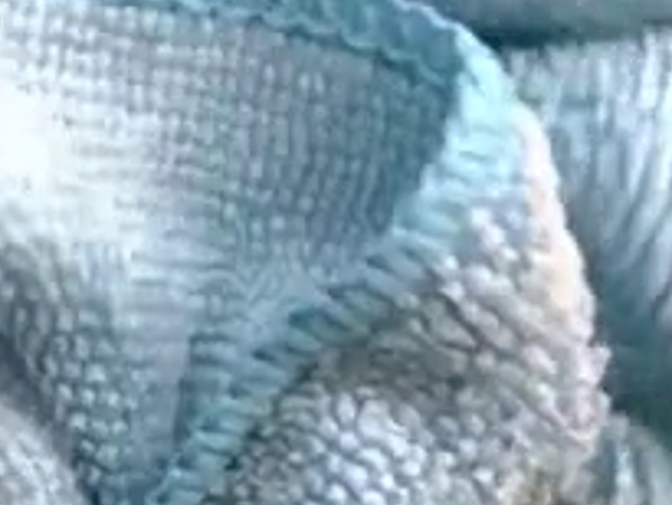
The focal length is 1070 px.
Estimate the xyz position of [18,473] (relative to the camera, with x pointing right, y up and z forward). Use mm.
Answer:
(-24, -17, 78)

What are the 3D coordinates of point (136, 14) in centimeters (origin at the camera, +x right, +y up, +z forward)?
(-1.6, 1.9, 8.6)

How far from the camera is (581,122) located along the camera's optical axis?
3.64 inches

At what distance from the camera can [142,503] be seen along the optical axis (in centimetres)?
8.1

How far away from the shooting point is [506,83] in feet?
0.278

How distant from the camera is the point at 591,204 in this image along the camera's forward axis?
9.1 cm

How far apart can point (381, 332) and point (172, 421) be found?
1.8cm

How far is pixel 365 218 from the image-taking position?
0.084 m

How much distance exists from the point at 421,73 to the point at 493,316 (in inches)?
0.78

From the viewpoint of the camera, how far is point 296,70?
0.087m

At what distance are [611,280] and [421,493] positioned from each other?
0.025 meters

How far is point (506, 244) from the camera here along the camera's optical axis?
0.078 metres

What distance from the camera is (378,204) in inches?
3.31

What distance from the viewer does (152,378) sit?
8.2 centimetres

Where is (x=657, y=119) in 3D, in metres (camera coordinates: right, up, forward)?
(0.024, 0.010, 0.092)

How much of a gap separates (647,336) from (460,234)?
0.024 metres
